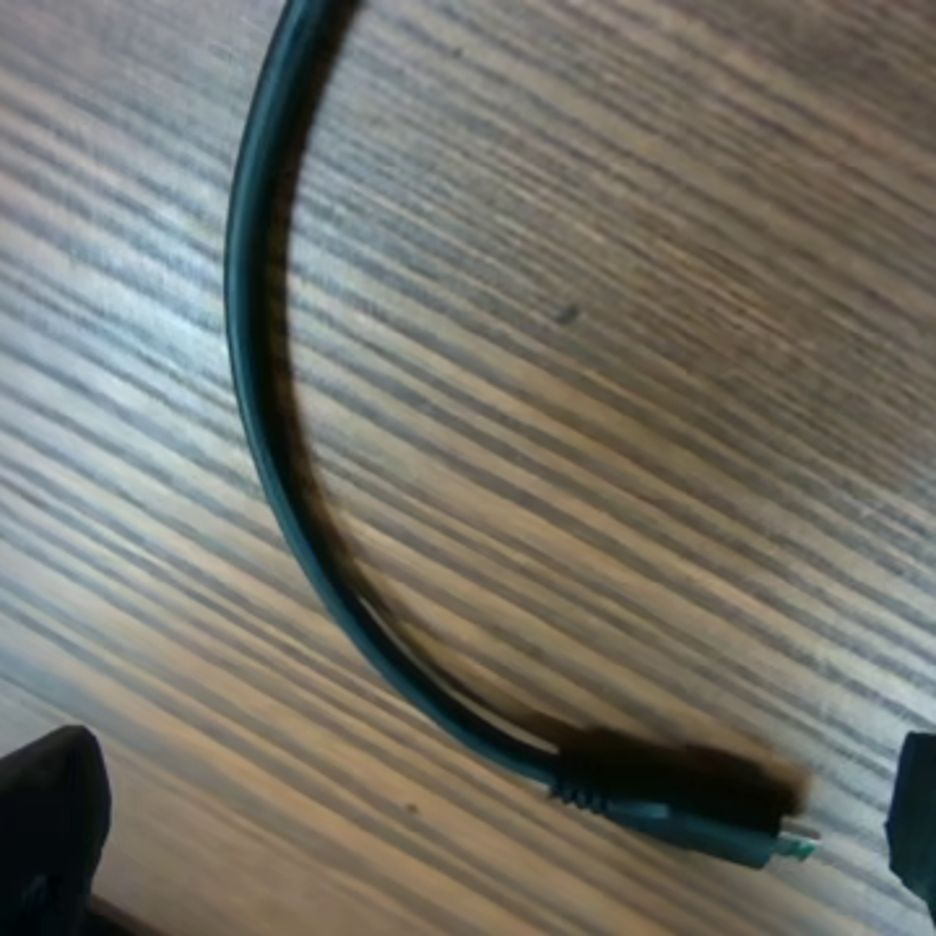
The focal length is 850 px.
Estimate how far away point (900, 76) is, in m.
0.090
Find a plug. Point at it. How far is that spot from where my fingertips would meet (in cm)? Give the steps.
Where the fingertips would meet: pixel (509, 776), depth ≈ 9.5 cm
Plug: pixel (695, 796), depth ≈ 14.3 cm
Forward = object depth - fingertip depth = 14.3 - 9.5 = 4.8 cm
Right of the fingertips ≈ 3.2 cm
Down from the fingertips ≈ 2.2 cm
Distance = √(forward² + right² + down²) = √(4.8² + 3.2² + 2.2²) = 6.2 cm
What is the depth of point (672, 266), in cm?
10.6
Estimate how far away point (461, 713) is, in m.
0.153
